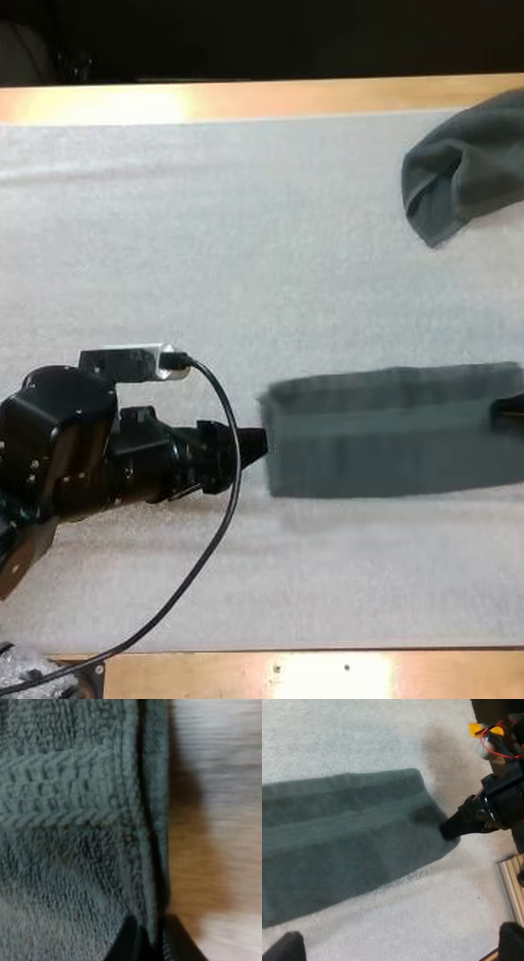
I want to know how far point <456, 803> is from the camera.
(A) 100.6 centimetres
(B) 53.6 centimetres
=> (B) 53.6 centimetres
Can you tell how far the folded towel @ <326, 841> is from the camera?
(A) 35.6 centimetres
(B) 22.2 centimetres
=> (A) 35.6 centimetres
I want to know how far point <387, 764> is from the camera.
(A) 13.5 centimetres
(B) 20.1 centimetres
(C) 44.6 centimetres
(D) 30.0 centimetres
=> (C) 44.6 centimetres
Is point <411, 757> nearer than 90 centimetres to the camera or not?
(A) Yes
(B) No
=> (A) Yes
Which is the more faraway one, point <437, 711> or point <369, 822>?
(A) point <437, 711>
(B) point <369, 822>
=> (A) point <437, 711>
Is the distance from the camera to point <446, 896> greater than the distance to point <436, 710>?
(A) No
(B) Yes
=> (A) No
